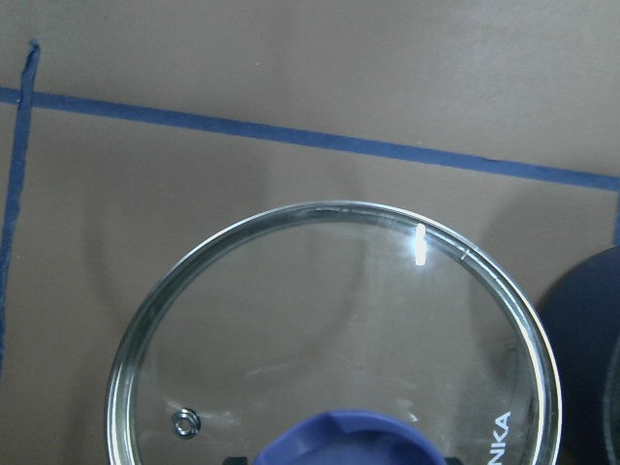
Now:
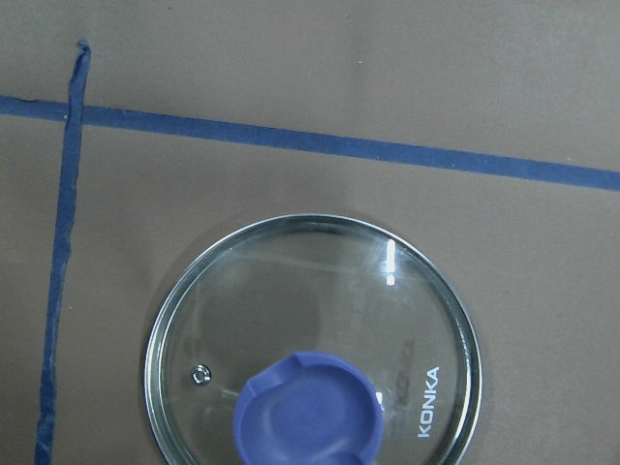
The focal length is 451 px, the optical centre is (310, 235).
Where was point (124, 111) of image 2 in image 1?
[67, 97]
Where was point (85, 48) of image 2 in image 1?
[36, 46]
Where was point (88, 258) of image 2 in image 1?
[35, 216]
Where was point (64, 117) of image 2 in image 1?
[17, 101]
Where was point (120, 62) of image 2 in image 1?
[64, 58]
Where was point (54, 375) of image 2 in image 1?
[4, 314]
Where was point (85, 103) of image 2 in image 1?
[35, 89]
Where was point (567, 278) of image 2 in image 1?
hidden
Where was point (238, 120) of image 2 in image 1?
[160, 106]
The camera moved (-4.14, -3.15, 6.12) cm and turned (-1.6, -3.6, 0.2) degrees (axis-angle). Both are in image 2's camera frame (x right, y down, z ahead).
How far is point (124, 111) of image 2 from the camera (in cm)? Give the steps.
Match in image 1: (67, 97)
Lens distortion: small
With the camera's turn undone = (67, 97) rotated by (1.6, 3.6, -0.2) degrees = (100, 88)
Disparity in x = 100 - 124 = -24 px
Pixels from centre = 100 - 310 = -210 px
Depth = (focal length * move right - pixels from centre * move ahead) / disparity = (451 * (-4.14) - (-210) * 6.12) / (-24) = (-1867.14 - (-1285.2)) / (-24) = -581.94 / (-24) = 24.2 cm
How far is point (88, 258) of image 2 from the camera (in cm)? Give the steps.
Match in image 1: (35, 216)
Lens distortion: small
With the camera's turn undone = (35, 216) rotated by (1.6, 3.6, -0.2) degrees = (72, 205)
Disparity in y = 205 - 258 = -53 px
Pixels from centre = 205 - 235 = -30 px
Depth = (focal length * move down - pixels from centre * move ahead) / disparity = (451 * (-3.15) - (-30) * 6.12) / (-53) = (-1420.65 - (-183.6)) / (-53) = -1237.05 / (-53) = 23.3 cm
